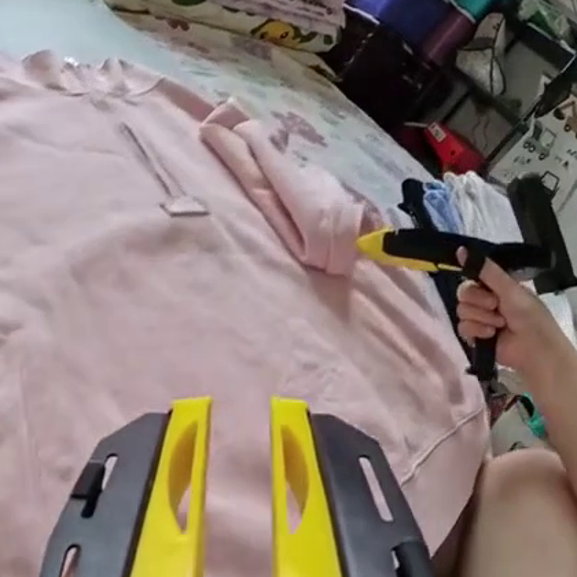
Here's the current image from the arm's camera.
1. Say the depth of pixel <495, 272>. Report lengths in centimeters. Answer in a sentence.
Pixel <495, 272> has a depth from the camera of 33.4 cm.
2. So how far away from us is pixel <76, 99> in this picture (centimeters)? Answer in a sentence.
Pixel <76, 99> sits 49.1 cm from the camera.
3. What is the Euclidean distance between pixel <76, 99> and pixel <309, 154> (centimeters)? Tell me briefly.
Straight-line distance, pixel <76, 99> to pixel <309, 154>: 52.2 cm.
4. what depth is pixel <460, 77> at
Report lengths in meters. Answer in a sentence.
Pixel <460, 77> lies at roughly 2.277 m from the camera.
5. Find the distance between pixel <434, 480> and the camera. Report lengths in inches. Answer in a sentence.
Pixel <434, 480> appears at a camera distance of 14.9 in.
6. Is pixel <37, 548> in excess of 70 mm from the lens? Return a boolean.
True
